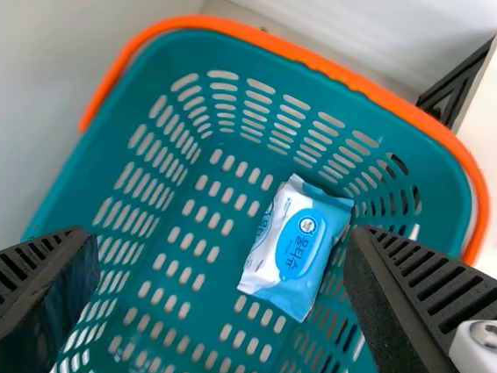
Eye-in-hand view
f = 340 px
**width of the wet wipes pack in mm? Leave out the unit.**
84

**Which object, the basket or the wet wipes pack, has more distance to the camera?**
wet wipes pack

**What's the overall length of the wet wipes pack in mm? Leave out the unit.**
140

